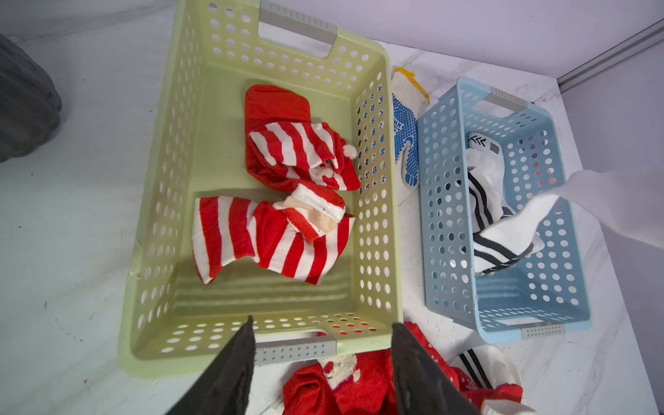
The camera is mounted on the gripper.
Report the depth value at point (427, 31).
1. 1409 mm
2. 409 mm
3. 2616 mm
4. 759 mm
-> 2.
Can you tell if point (64, 82) is closer to the camera than point (496, 243)?
1. No
2. Yes
-> 2.
Estimate the distance that separates point (298, 214) and point (433, 144).
1. 215 mm
2. 469 mm
3. 1023 mm
-> 1.
how much behind point (298, 214) is point (433, 144)
1. 75 mm
2. 21 mm
3. 40 mm
-> 1.
What's the z-distance of point (450, 72) from the camera?
1. 431 mm
2. 1042 mm
3. 670 mm
-> 1.
